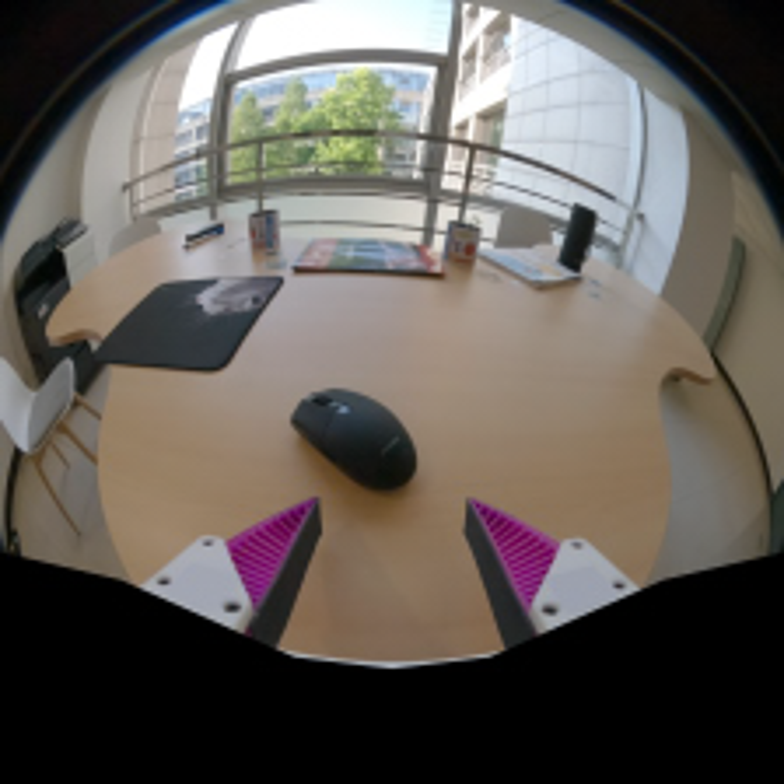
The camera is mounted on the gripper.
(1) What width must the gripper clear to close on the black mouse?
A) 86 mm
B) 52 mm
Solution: B
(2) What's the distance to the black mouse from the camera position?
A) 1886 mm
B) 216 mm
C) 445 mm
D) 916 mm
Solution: B
